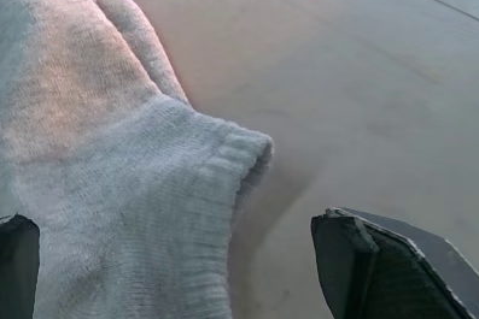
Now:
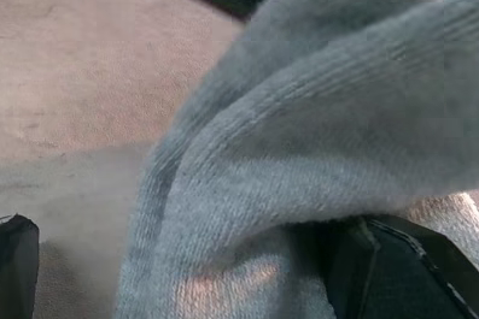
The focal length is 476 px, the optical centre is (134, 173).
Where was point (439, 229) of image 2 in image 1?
[126, 16]
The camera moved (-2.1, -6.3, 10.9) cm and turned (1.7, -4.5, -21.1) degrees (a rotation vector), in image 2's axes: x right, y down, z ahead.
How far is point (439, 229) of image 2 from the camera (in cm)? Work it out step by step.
Match in image 1: (126, 16)
Lens distortion: too large to triangulate
Estimated depth ≈ 8.4 cm
